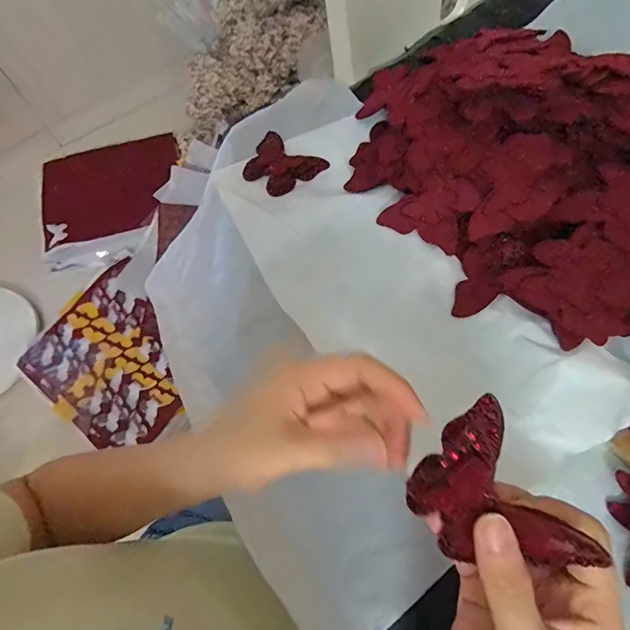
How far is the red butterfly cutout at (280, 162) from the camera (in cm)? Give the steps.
Opposite edges: (267, 132), (327, 168)
True size: about 7.7 cm
Size in pixels = sqrt((327 - 267)^2 + (168 - 132)^2) = 70 px
Focal length: about 410 px
Depth = focal length * true size / size in pixels = 410 * 7.7 / 70 = 45.1 cm
